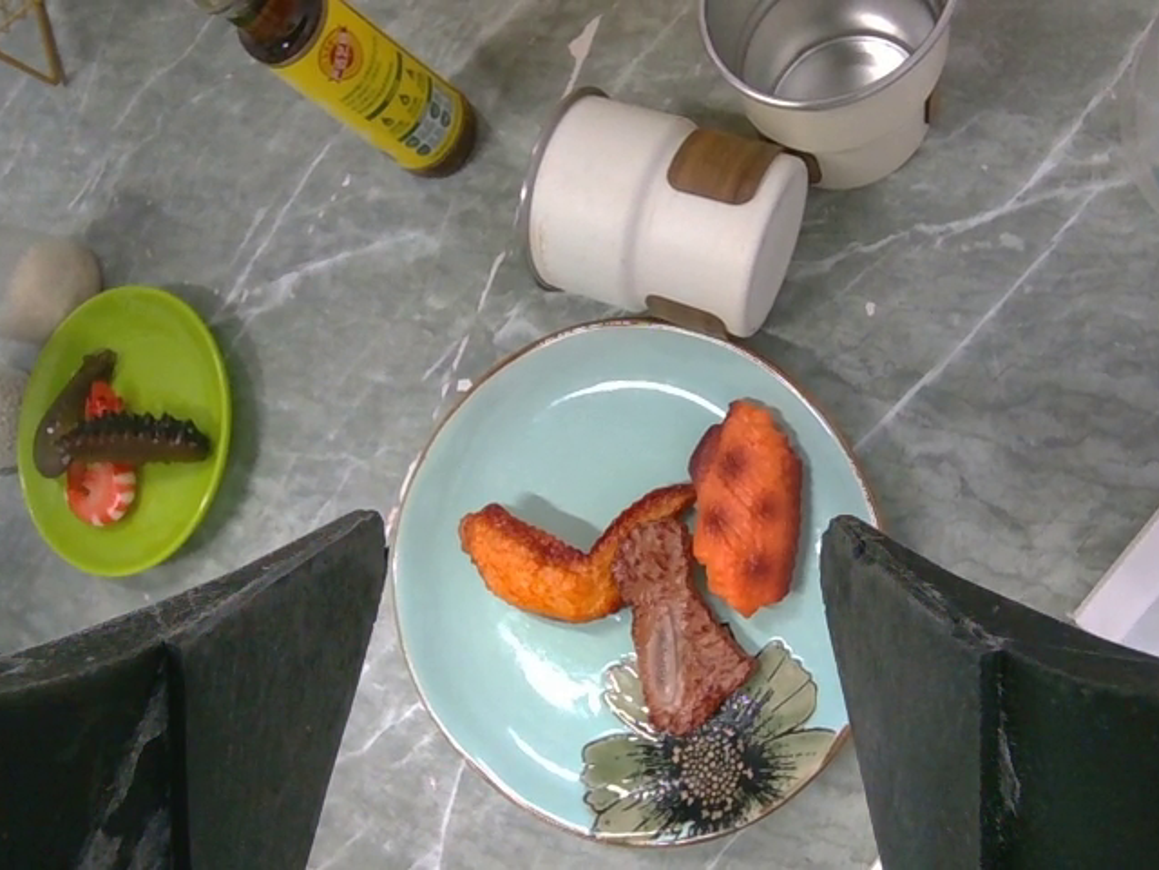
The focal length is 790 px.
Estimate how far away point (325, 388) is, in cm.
38.5
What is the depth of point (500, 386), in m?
0.327
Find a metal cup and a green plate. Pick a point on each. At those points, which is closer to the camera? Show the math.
Metal cup: at (828, 62), depth ≈ 30.8 cm
Green plate: at (134, 321), depth ≈ 41.9 cm
Depths: 30.8 < 41.9
Closer: metal cup
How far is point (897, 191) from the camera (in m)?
0.301
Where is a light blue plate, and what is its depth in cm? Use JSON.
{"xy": [571, 434], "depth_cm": 32.6}
